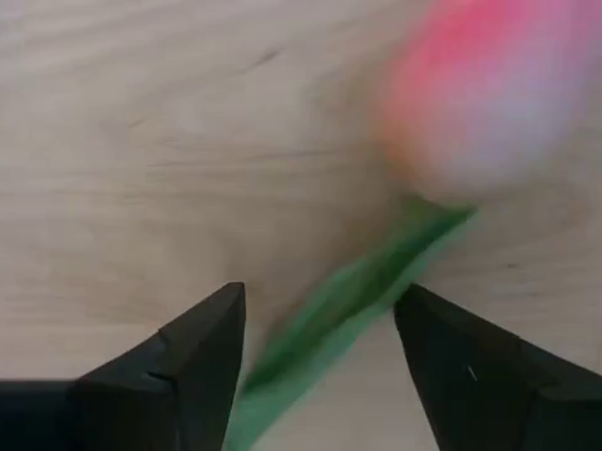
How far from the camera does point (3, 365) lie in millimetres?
112

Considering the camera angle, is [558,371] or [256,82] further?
[256,82]

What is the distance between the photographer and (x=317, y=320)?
0.097 metres

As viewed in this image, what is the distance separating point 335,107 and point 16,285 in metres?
0.094

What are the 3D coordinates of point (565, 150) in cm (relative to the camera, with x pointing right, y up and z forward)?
(5.3, 1.5, 8.2)

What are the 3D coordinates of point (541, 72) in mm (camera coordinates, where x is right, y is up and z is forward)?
(45, 29, 78)

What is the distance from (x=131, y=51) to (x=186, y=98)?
15 mm

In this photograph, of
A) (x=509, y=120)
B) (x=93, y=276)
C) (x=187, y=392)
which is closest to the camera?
(x=187, y=392)

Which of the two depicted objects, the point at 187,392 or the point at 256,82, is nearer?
the point at 187,392

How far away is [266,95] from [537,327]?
8.0cm

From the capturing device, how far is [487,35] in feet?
0.250

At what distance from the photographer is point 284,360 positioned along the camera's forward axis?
0.102 meters

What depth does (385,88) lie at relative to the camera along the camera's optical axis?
0.082 meters

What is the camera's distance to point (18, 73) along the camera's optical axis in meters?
0.089

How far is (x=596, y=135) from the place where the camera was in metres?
0.081

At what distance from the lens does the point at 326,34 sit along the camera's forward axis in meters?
0.081

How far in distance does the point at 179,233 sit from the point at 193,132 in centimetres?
2.4

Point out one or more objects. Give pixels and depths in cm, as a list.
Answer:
- stalk [351, 301]: 9.5 cm
- bud [499, 88]: 7.8 cm
